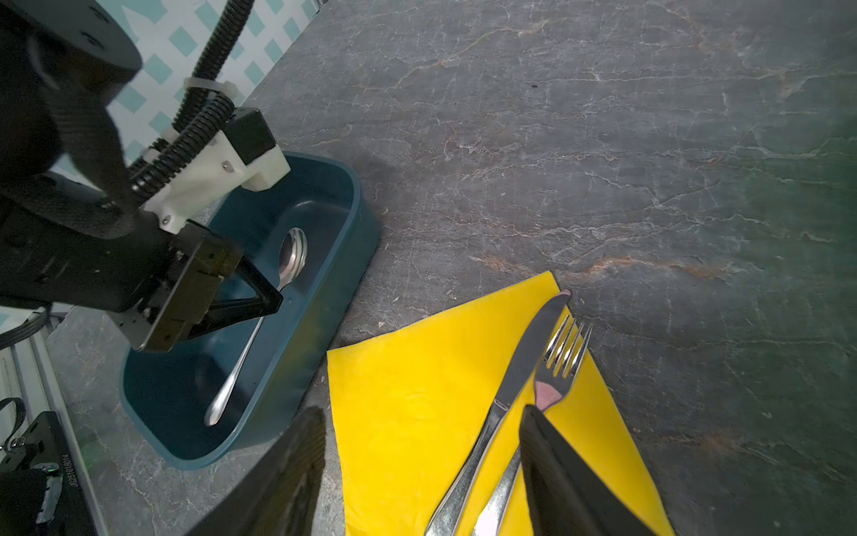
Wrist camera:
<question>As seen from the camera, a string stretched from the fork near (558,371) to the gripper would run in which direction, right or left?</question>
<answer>Left</answer>
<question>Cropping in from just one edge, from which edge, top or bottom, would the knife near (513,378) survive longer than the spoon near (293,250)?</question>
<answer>Top</answer>
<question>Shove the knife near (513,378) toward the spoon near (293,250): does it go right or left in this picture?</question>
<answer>Left</answer>
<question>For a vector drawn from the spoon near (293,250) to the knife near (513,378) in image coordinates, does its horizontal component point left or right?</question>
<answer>Right</answer>
